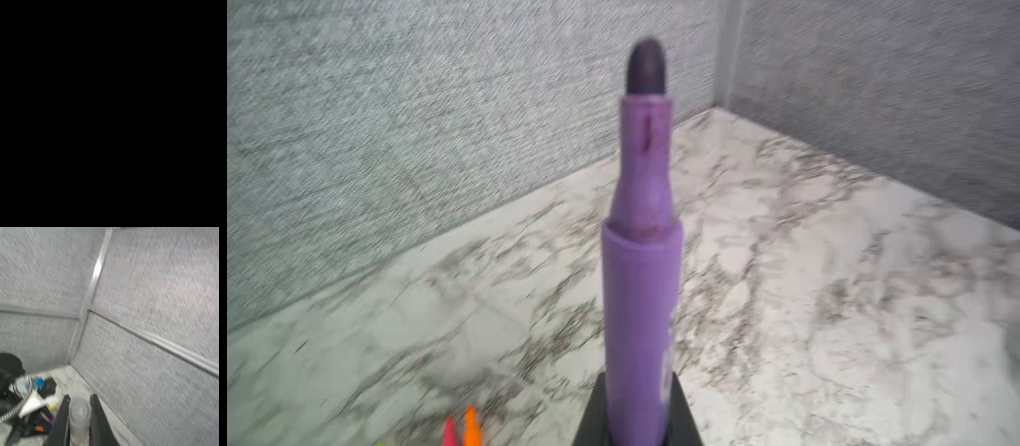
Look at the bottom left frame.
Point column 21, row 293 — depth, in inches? Looks like 20.9 in.
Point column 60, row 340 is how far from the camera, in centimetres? Looks like 85.0 cm.
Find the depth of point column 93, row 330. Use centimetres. Roughly 89.7 cm from the viewpoint.
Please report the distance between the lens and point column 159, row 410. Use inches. Maybe 26.8 in.
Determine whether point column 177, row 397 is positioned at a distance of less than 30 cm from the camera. no
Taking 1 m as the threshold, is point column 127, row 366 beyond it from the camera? no
